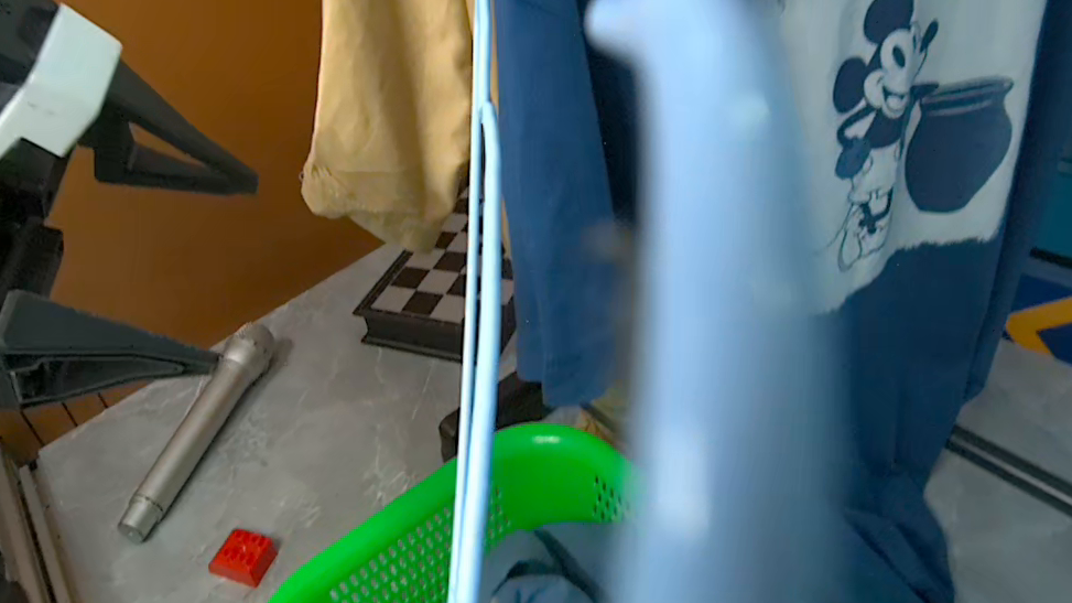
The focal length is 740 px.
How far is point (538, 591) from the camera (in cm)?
42.4
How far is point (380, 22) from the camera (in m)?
0.375
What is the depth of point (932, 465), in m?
0.529
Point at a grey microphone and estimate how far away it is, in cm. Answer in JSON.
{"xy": [248, 353], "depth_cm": 76.2}
